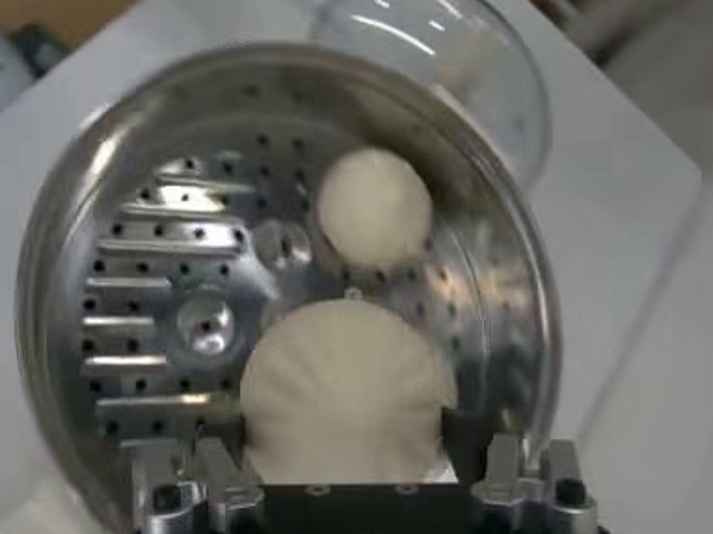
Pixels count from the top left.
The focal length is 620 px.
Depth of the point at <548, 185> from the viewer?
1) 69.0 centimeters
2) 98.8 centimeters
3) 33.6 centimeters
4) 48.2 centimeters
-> 1)
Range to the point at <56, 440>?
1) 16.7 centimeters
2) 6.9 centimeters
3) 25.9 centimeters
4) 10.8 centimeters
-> 3)
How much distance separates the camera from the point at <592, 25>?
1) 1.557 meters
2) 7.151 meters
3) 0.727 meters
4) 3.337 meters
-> 1)
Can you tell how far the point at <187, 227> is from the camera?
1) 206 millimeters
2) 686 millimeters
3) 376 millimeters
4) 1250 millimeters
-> 3)
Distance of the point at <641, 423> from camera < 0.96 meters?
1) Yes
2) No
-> 1)
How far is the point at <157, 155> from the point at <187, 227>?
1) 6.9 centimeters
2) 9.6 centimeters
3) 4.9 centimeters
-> 3)
